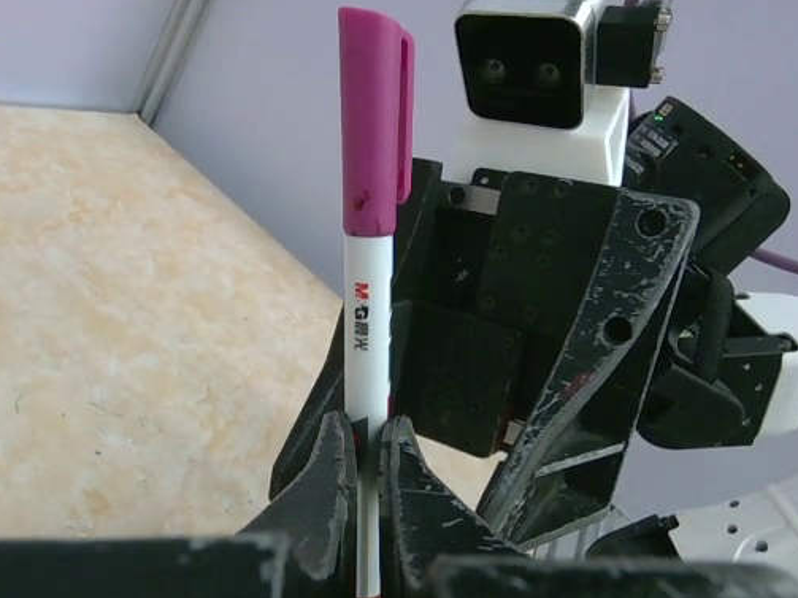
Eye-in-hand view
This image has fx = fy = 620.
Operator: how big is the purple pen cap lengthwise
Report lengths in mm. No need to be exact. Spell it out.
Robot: forty millimetres
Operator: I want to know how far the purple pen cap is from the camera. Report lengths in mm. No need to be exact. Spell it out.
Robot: one hundred twelve millimetres
